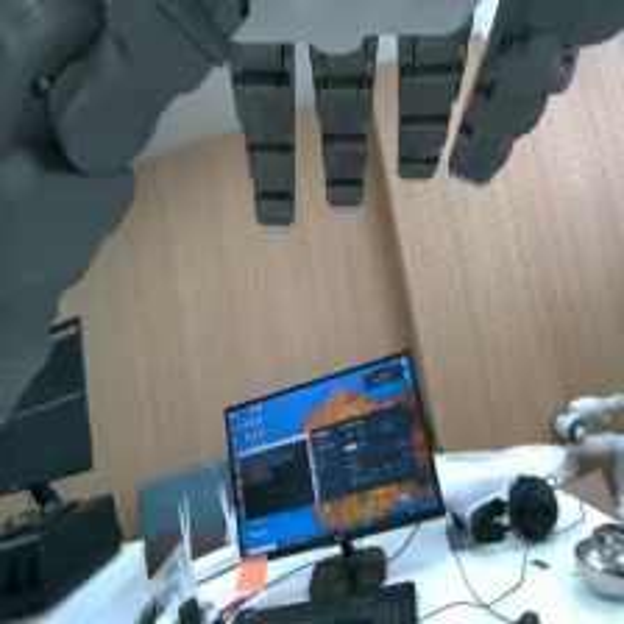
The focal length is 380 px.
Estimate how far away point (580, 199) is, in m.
2.711
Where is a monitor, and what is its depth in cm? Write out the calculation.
Position in the image: (344, 455)
Edge pixels: (235, 481), (427, 433)
Size in the image = √((427 − 235)² + (481 − 433)²) = 198 px
True size ≈ 53.3 cm
Depth = focal length × true size ÷ size in the image = 380 × 53.3 ÷ 198 = 102.3 cm
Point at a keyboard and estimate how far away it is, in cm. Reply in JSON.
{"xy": [394, 603], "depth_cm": 81.9}
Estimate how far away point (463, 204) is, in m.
2.599
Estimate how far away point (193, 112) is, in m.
2.655
